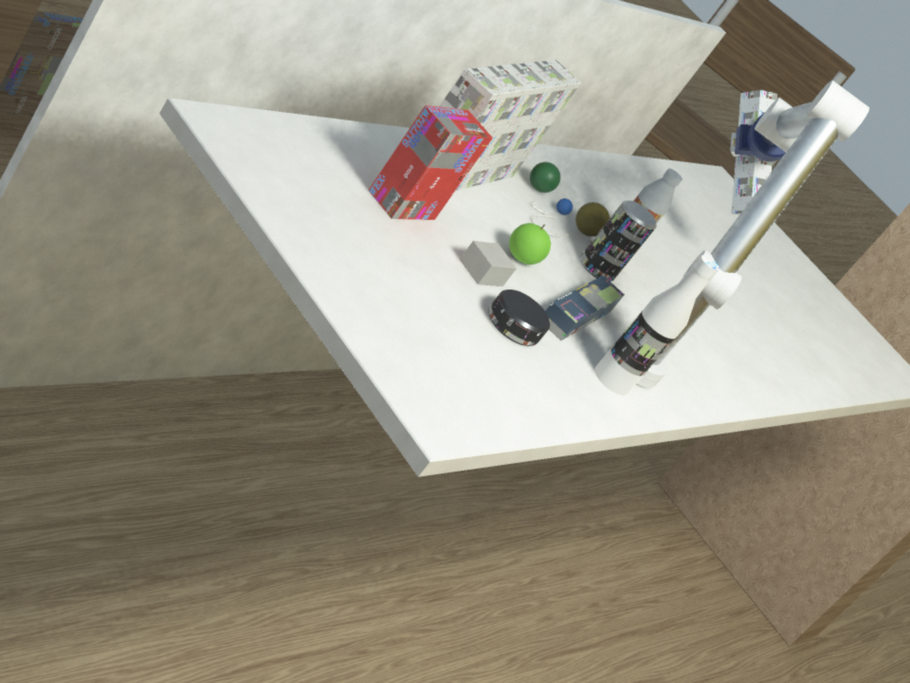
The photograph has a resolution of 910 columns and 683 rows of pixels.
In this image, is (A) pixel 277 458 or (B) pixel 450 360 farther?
(A) pixel 277 458

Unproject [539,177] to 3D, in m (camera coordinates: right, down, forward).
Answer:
(0.140, -0.270, 2.465)

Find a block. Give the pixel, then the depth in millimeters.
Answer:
(487, 264), 2114 millimeters

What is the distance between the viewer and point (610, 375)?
210.7 cm

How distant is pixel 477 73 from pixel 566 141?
0.964 m

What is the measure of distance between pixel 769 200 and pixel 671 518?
5.367 feet

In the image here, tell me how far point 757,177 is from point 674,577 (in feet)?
3.929

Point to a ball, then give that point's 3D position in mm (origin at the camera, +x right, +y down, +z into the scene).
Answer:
[564,206], at (180, -222, 2461)

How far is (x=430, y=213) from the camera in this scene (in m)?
2.181

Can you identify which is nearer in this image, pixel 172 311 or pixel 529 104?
pixel 529 104

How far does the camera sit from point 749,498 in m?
3.511

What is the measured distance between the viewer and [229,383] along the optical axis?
9.855ft

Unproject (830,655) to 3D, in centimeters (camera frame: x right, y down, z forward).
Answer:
(88.9, 74.1, 353.6)

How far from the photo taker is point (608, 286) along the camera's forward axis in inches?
89.56

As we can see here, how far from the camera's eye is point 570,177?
262.1 cm

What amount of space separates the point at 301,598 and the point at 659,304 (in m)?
0.961

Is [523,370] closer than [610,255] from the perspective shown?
Yes

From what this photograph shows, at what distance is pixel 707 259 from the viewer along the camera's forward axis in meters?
2.035

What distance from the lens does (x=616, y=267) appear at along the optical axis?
7.737 ft
